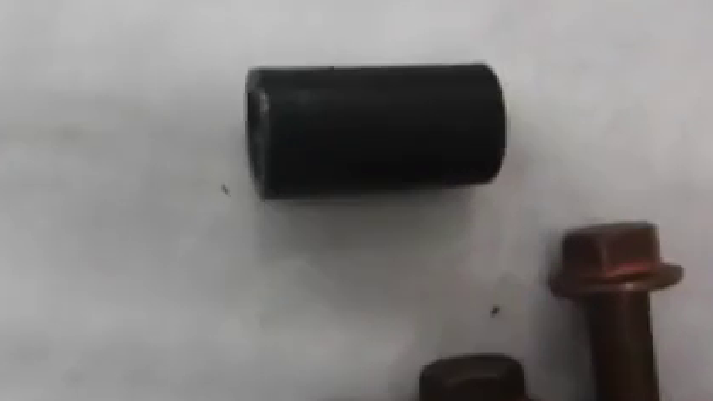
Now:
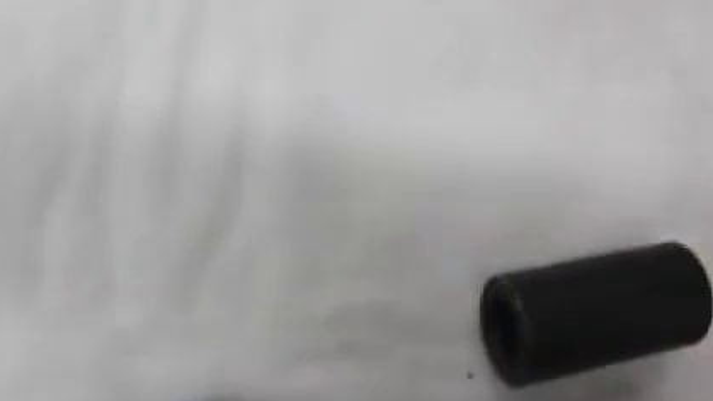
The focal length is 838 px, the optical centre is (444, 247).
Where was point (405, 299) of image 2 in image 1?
[155, 93]
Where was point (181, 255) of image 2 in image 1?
out of view
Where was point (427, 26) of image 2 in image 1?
out of view
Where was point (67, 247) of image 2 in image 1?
out of view
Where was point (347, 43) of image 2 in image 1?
out of view
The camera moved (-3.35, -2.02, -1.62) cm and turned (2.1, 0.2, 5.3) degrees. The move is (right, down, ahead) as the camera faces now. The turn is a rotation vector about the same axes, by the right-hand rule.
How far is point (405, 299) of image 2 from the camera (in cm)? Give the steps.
Match in image 1: (155, 93)
Lens distortion: small
Corrected for the turn = (155, 93) rotated by (-2.1, -0.2, -5.3) degrees = (142, 152)
Disparity in x = 142 - 405 = -263 px
Pixels from centre = 142 - 444 = -302 px
Depth = (focal length × move right - pixels from centre × move ahead) / disparity = (838 × (-3.35) - (-302) × (-1.62)) / (-263) = (-2807.3 - 489.24) / (-263) = -3296.54 / (-263) = 12.5 cm
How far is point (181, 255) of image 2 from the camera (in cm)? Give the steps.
Match in image 1: out of view, so can't triangulate
Depth ≈ 11.6 cm
